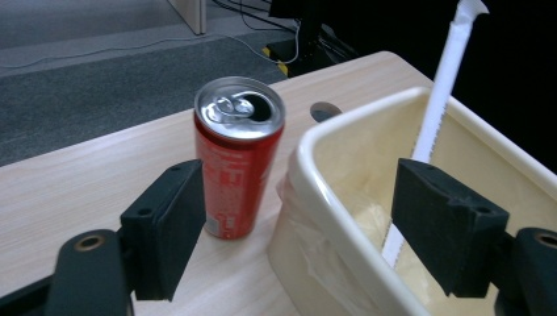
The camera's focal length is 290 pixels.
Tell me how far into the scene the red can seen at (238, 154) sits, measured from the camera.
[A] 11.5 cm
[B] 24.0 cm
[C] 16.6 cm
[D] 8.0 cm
[C] 16.6 cm
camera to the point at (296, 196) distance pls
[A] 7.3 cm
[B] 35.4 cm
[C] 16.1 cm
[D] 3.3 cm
[C] 16.1 cm
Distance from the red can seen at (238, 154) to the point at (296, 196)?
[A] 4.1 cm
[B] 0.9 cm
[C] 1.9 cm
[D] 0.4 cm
[A] 4.1 cm
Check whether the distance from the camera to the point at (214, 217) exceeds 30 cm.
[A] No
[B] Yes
[A] No
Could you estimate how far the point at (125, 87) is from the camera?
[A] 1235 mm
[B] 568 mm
[A] 1235 mm
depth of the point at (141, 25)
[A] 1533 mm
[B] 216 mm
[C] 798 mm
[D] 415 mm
[A] 1533 mm
